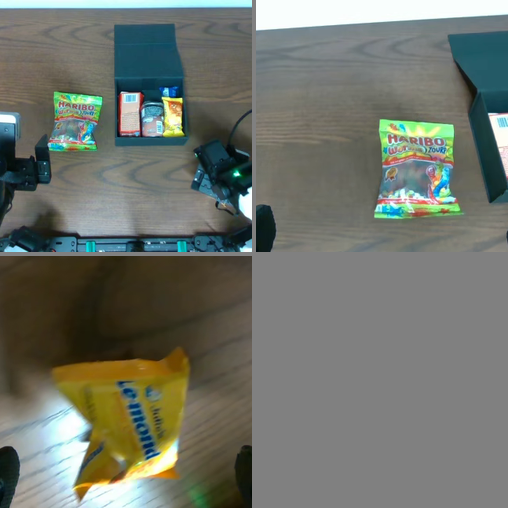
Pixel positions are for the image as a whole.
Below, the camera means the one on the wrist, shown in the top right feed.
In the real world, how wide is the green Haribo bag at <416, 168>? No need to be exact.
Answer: 122 mm
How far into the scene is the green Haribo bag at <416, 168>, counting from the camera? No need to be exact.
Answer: 434 mm
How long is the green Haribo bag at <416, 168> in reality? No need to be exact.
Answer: 173 mm
